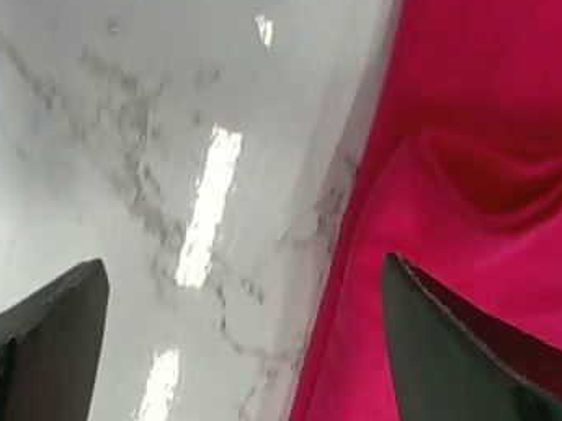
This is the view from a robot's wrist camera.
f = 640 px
Judging by depth only, is pixel (415, 93) nearer to the viewer than pixel (77, 0)? Reply YES or NO.
NO

distance from camera to pixel (120, 108) (cm)? Use a full sentence.
The camera's distance to pixel (120, 108) comes out to 15.3 cm.

What's the distance from my viewpoint to pixel (350, 142) (cm)? Use a full sentence.
Pixel (350, 142) sits 17.6 cm from the camera.

Can you tell if pixel (136, 49) is closer to the camera than pixel (84, 235)? Reply YES or NO.
YES

What's the range from the camera to pixel (257, 97) (cm)? Use a full sentence.
In this image, the depth of pixel (257, 97) is roughly 16.1 cm.

Pixel (257, 97) and pixel (77, 0): distance (cm)? Use a full sentence.
The vector from pixel (257, 97) to pixel (77, 0) has a length of 4.9 cm.

